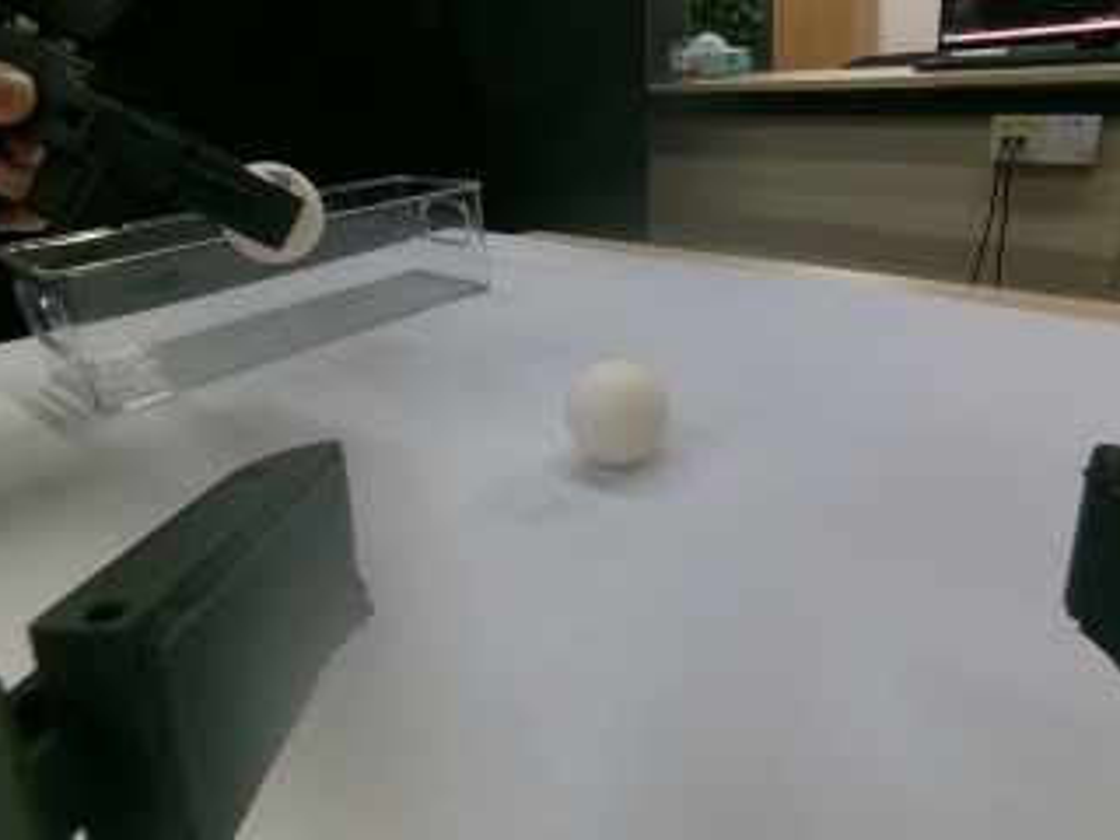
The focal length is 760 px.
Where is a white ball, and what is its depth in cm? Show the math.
Location: (617, 393)
Opposite edges: (617, 362), (617, 463)
Size in pixels = 463 − 362 = 101 px
True size ≈ 3.8 cm
Distance = focal length × true size ÷ size in pixels = 760 × 3.8 ÷ 101 = 28.6 cm
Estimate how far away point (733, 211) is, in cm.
178.7
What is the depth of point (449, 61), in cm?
99.0
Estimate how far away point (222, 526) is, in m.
0.072
